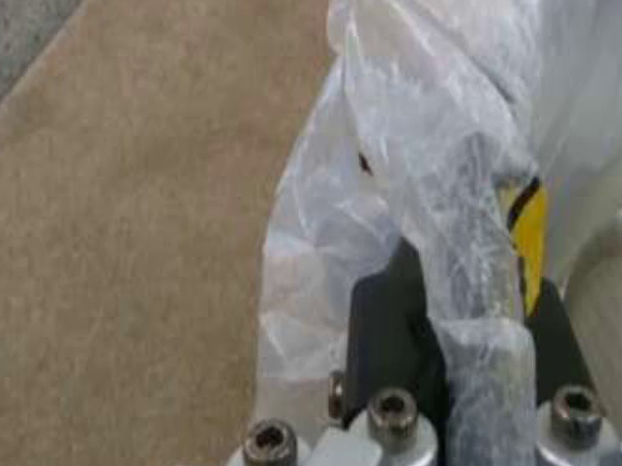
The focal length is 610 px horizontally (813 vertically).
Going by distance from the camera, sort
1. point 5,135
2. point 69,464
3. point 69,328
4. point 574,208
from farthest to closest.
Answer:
point 5,135 > point 69,328 > point 69,464 > point 574,208

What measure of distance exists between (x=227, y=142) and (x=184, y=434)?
0.216 metres

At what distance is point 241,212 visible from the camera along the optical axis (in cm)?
52.4

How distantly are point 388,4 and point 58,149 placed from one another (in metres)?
0.496

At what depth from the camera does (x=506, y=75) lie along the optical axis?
0.092 m

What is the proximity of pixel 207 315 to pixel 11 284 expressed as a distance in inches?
5.63

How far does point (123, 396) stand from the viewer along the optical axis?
1.433ft

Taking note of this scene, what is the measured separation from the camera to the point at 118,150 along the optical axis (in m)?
0.549

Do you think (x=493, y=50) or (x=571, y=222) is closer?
(x=493, y=50)

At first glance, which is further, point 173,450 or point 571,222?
point 173,450

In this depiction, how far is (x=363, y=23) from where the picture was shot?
0.351 ft

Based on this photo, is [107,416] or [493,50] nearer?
[493,50]

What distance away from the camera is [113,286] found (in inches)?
18.91

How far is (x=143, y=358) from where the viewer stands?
452mm

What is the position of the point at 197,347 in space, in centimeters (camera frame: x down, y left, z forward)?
(6.4, 8.1, 45.8)

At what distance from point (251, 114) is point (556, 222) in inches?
18.05

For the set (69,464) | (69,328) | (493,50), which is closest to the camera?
(493,50)

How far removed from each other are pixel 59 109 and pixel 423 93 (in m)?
0.530

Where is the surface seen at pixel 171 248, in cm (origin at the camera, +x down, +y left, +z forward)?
(1.0, 10.9, 50.2)

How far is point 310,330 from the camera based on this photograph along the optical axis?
138mm

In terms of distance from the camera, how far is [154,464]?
41.3 centimetres

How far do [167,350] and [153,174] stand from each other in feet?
0.437

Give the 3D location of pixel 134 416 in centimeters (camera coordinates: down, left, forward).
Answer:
(9.5, 11.9, 43.0)
